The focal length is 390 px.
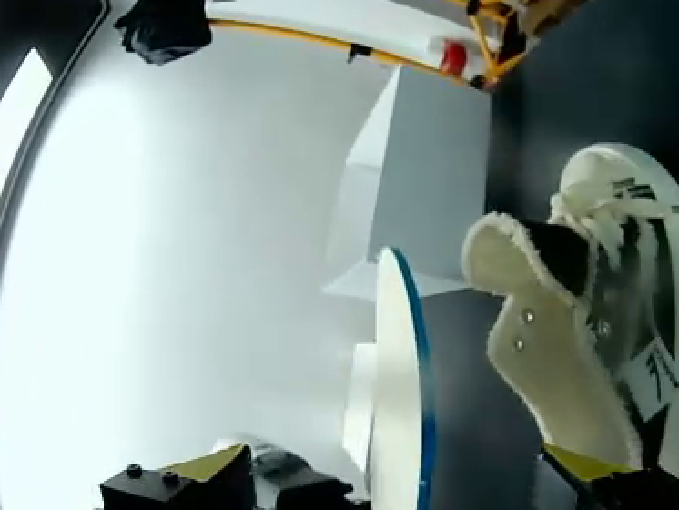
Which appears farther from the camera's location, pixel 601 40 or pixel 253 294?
pixel 253 294

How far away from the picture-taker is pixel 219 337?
1.54 m

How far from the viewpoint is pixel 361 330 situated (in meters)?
1.65

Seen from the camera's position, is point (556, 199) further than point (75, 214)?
No

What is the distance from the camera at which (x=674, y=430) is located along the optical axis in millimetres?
125

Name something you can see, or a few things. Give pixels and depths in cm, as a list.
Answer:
- shoe (599,325): 14.0 cm
- insole (399,434): 17.5 cm

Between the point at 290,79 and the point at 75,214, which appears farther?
the point at 290,79

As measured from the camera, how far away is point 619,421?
0.429 ft

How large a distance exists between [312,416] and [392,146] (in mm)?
1359

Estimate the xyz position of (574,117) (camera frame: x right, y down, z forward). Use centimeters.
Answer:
(22.2, -14.7, 31.2)

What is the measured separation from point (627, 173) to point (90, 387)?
1865 millimetres

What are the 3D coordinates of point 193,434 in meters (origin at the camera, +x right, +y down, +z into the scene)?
(-0.645, 0.722, 1.421)

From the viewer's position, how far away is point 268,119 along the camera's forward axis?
1.78 metres

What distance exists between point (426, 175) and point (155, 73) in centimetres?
193.4

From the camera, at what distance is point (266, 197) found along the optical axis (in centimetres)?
170.1

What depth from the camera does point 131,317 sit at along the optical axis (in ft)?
4.88

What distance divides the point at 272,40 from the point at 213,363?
1.68 m

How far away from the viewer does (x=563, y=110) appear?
330mm
